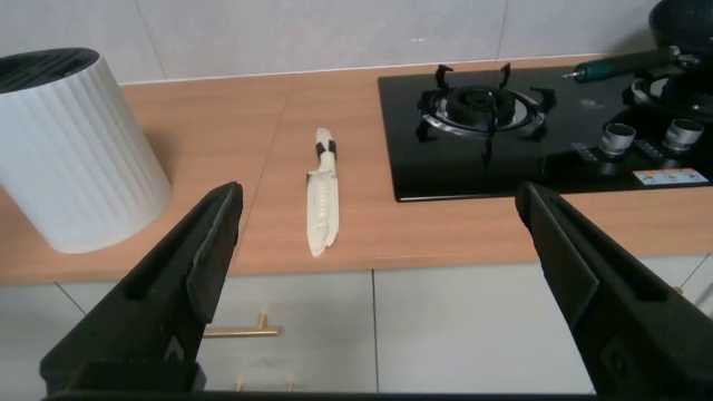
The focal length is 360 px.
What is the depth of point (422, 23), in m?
0.80
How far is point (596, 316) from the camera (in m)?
0.08
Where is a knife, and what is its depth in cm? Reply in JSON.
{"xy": [323, 201], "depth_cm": 43.9}
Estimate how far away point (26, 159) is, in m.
0.35
